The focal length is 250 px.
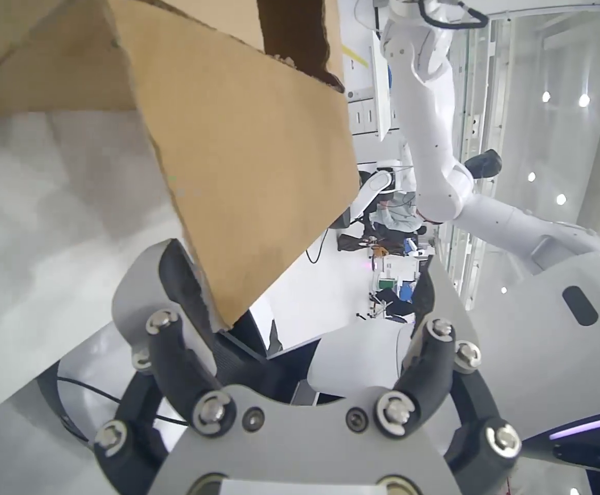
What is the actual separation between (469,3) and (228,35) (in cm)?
712.5

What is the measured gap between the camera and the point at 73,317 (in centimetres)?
19.5

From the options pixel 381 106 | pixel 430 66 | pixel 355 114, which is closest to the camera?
pixel 430 66

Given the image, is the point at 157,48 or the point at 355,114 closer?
the point at 157,48

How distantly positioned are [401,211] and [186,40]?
2455mm

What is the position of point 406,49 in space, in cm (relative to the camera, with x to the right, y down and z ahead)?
(16.1, -30.3, 35.3)

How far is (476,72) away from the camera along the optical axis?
254.89 inches

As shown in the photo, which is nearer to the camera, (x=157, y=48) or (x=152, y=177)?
(x=157, y=48)

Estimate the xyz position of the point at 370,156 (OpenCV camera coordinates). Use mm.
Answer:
(815, -1056, 2818)

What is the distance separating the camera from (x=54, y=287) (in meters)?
0.185

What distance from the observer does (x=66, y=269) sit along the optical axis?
0.190 metres

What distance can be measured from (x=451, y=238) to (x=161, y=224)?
859.8 centimetres

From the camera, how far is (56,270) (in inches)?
7.28

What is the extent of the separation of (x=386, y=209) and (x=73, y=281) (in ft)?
7.826

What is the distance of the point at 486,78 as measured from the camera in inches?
253.12

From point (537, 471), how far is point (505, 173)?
309.97 inches

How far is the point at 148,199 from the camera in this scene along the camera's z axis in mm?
250

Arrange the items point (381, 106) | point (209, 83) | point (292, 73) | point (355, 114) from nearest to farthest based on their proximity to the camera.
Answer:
point (209, 83), point (292, 73), point (381, 106), point (355, 114)

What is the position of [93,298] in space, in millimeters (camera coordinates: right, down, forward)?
(-177, 44, 208)

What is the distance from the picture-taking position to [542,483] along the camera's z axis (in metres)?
3.614

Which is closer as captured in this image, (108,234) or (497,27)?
(108,234)

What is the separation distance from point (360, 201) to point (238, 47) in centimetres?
203.2

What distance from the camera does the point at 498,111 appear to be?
6864mm
